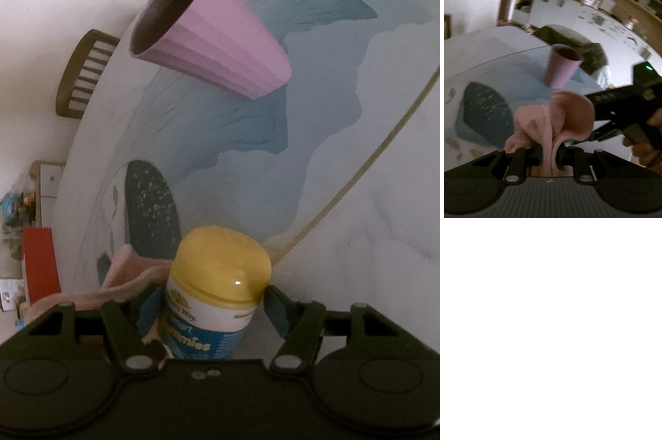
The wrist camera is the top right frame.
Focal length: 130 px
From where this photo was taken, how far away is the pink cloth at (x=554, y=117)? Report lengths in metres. That's 0.123 m.
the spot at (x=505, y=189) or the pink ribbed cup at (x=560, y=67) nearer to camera Closer: the spot at (x=505, y=189)
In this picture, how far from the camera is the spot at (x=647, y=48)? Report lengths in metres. It's roughly 1.184 m from the lens.
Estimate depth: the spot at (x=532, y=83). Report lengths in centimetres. It's about 32.0 cm away.
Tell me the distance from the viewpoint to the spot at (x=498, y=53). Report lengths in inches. The camera is 14.0 in from the spot at (x=498, y=53).
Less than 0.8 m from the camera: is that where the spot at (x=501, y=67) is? yes
